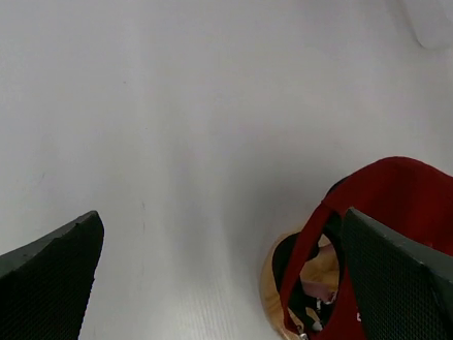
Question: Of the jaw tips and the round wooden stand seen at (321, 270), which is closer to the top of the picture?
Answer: the jaw tips

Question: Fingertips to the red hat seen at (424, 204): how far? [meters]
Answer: 0.155 m

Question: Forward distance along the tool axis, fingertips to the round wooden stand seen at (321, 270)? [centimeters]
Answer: 4.9 cm

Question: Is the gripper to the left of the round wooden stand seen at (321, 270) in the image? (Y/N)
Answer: Y

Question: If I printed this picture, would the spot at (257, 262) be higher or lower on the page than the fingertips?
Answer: lower

